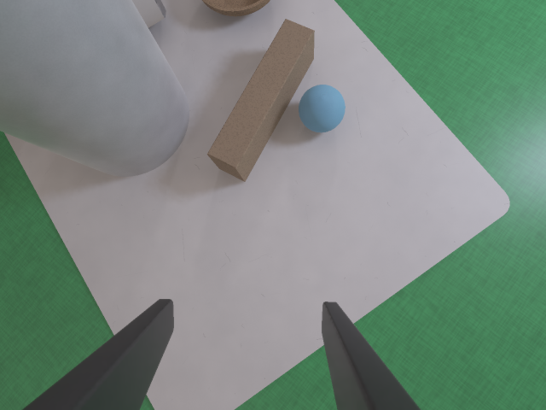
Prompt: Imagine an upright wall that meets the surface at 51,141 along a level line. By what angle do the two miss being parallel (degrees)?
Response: 2

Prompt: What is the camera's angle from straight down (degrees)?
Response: 12

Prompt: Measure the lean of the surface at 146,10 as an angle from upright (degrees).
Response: 0

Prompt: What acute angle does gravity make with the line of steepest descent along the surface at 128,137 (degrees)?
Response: 2

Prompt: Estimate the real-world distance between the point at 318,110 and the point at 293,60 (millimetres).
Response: 47

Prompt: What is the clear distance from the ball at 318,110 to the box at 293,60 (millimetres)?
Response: 13

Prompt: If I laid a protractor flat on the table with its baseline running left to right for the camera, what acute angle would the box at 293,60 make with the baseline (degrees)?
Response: 62

